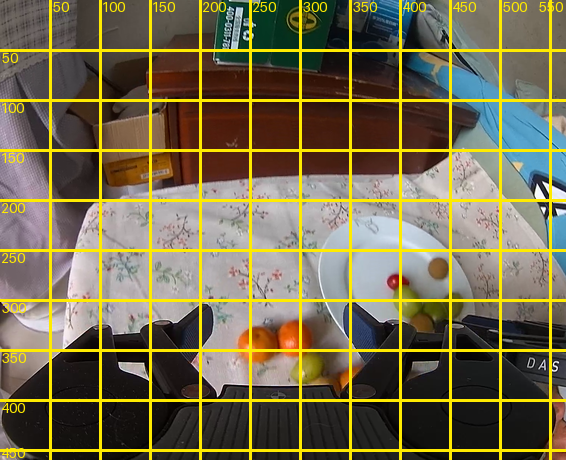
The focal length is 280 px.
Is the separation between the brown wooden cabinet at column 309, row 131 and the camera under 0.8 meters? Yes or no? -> Yes.
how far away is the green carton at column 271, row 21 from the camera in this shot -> Approx. 0.224 meters.
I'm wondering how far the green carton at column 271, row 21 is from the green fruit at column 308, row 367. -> Approx. 0.319 meters.
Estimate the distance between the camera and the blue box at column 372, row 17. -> Approx. 0.413 meters.
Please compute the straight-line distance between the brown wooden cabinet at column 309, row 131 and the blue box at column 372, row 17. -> Approx. 0.327 meters.
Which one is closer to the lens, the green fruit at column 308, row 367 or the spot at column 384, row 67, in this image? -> The green fruit at column 308, row 367.
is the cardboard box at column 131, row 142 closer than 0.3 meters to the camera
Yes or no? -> No.
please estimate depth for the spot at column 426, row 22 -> Approx. 0.375 meters.
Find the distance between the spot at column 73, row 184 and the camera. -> Approx. 0.382 meters.
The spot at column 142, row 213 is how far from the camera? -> Approx. 0.318 meters.
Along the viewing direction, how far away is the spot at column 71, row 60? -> Approx. 0.321 meters.
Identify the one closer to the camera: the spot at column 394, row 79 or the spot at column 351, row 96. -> The spot at column 351, row 96.
